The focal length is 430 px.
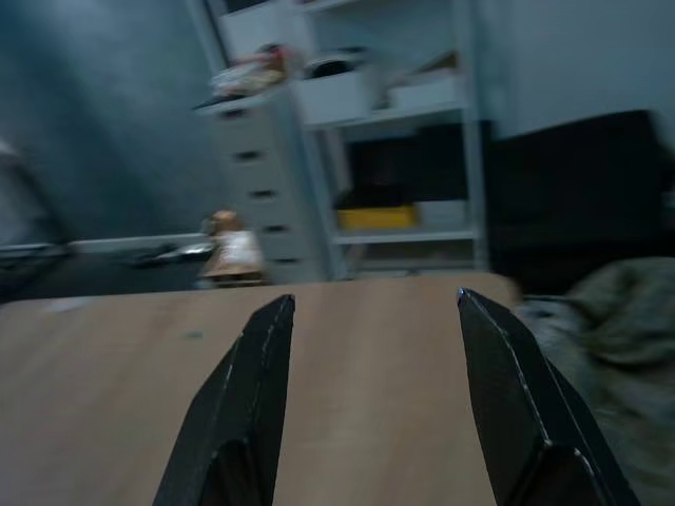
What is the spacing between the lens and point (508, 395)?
7.9 cm

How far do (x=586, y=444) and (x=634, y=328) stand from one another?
695 mm

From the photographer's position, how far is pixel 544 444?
6.6 centimetres

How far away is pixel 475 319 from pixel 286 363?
4.3cm

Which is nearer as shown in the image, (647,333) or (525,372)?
(525,372)

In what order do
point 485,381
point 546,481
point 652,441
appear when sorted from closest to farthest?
point 546,481 < point 485,381 < point 652,441

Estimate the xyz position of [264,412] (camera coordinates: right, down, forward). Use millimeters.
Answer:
(-14, 28, 76)

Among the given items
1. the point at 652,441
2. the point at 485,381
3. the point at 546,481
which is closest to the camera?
the point at 546,481

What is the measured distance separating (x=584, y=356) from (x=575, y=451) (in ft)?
2.245

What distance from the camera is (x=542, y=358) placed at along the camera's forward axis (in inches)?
3.10

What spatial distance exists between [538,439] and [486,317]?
1.14 inches

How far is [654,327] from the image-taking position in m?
0.622

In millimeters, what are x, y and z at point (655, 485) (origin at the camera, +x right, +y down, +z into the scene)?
(377, 280, 528)

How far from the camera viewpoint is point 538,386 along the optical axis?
0.073 metres

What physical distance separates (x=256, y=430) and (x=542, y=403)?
0.154ft

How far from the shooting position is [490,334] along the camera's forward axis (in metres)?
0.089

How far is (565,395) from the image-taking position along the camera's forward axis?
72mm

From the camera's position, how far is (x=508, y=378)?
79 mm

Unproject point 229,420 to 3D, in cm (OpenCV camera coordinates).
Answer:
(-1.8, 2.6, 6.9)

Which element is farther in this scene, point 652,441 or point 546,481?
point 652,441

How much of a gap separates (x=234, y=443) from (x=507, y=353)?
0.050 meters

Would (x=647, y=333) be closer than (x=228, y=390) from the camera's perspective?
No

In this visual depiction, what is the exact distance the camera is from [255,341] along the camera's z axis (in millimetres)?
84
